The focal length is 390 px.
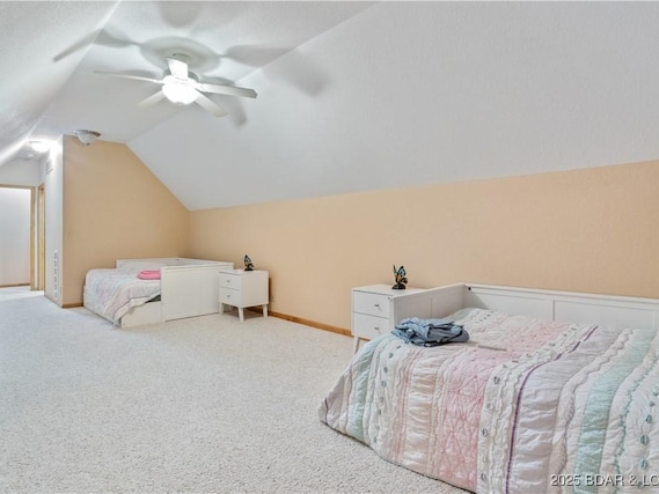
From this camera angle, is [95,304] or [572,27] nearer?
[572,27]

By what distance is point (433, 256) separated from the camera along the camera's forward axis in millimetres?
3546

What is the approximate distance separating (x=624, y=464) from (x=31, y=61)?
3639mm

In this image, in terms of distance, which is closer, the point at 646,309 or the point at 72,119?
the point at 646,309

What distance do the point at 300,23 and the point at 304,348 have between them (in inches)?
108

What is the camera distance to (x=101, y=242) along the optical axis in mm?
6262

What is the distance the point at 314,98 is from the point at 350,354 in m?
2.28

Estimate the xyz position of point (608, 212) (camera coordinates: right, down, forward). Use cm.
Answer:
(187, -23, 257)

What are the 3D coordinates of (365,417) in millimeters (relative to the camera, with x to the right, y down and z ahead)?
(194, 912, 2109)

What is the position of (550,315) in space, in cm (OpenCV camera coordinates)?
(161, 50, 281)

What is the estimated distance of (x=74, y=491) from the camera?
1.76 meters

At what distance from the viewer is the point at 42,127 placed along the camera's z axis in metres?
5.26

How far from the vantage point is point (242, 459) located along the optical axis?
1986 millimetres

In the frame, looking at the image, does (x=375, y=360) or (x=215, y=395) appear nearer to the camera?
(x=375, y=360)

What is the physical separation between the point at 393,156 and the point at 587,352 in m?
2.15

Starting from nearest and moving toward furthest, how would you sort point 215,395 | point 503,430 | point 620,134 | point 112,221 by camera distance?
point 503,430
point 620,134
point 215,395
point 112,221

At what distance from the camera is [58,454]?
2.06 m

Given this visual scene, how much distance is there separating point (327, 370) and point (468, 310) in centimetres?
122

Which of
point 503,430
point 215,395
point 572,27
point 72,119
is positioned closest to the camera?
point 503,430

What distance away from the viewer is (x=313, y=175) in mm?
4272

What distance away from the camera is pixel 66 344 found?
405 cm

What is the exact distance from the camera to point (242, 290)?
4.97 meters

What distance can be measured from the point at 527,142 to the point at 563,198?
49cm
